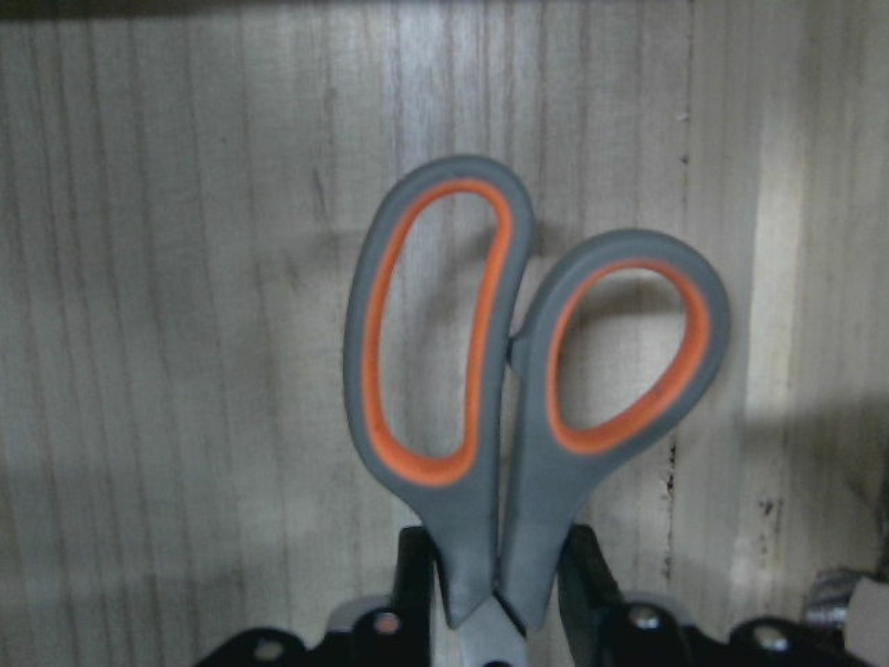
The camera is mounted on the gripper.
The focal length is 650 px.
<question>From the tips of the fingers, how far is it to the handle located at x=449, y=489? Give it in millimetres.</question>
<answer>38 millimeters</answer>
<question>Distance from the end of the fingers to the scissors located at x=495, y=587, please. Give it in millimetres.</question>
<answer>21 millimeters</answer>
